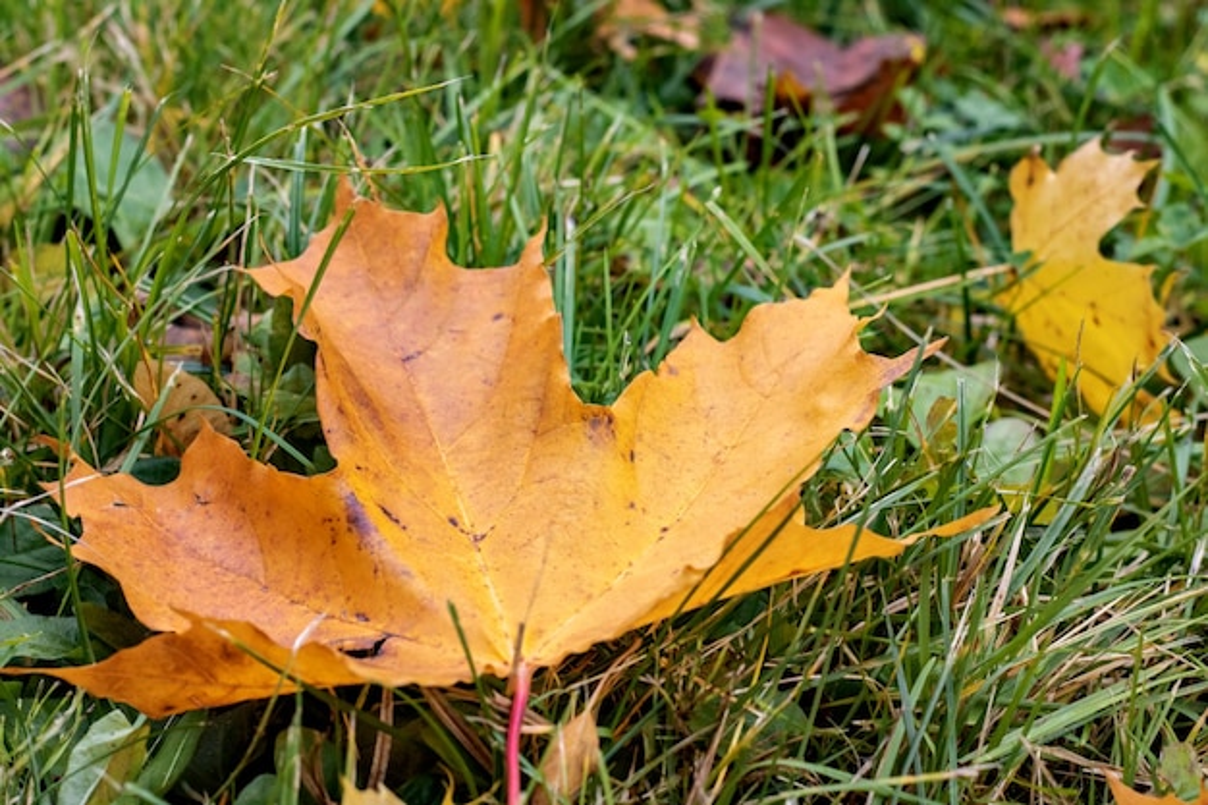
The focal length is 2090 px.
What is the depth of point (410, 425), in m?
0.453
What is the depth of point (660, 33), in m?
0.742
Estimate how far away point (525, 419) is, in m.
0.453
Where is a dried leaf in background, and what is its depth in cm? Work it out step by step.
Position in the image: (813, 70)
Endpoints: (707, 62), (909, 76)
Span in pixels = sqrt((909 - 707)^2 + (76 - 62)^2) = 202 px
Real span: about 7.1 cm
Distance from the camera = focal length * real span / span in pixels = 2090 * 7.1 / 202 = 73.5 cm
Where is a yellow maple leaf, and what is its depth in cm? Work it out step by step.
Position in the image: (1079, 275)
Endpoints: (1064, 161), (1106, 408)
Span in pixels = sqrt((1106 - 1064)^2 + (408 - 161)^2) = 251 px
Real span: about 6.9 cm
Distance from the camera = focal length * real span / span in pixels = 2090 * 6.9 / 251 = 57.5 cm
